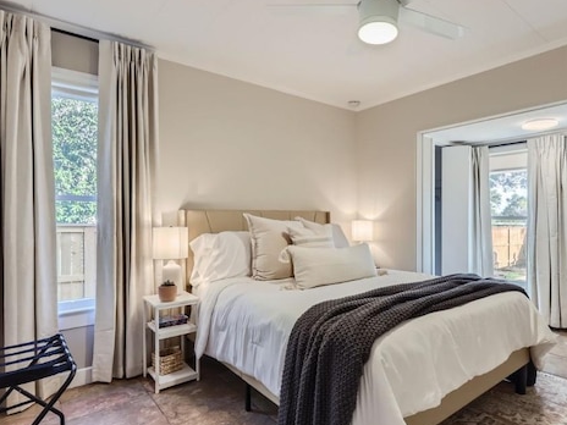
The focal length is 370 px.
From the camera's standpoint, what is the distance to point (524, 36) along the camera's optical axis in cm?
260

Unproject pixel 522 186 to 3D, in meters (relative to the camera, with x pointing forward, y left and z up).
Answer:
(4.37, -3.05, 0.33)

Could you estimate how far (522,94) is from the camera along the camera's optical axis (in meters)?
2.88

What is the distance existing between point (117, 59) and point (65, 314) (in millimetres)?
1907

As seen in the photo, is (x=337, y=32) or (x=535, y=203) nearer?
(x=337, y=32)

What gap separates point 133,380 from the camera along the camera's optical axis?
2.88 m

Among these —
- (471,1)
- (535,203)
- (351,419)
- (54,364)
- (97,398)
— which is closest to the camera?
(351,419)

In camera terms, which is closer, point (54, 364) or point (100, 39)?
point (54, 364)

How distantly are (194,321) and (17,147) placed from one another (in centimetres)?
163

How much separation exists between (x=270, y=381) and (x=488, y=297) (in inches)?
54.0

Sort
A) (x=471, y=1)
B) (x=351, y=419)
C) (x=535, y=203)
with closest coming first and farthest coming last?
(x=351, y=419), (x=471, y=1), (x=535, y=203)

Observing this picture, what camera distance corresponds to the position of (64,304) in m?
2.91

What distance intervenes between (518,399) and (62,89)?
386 centimetres

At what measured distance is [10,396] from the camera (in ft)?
8.29

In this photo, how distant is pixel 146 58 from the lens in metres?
3.04

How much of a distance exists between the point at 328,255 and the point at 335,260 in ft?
0.22

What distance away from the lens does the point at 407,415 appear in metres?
1.50

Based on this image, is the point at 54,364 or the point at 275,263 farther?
the point at 275,263

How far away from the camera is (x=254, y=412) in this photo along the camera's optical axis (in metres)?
2.32

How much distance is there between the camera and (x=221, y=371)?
2959mm

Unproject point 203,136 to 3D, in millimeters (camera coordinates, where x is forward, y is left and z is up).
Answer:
(3412, 695, 684)

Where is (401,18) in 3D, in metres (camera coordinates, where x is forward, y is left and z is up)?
(2.02, -0.67, 1.09)

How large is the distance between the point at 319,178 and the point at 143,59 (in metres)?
2.08
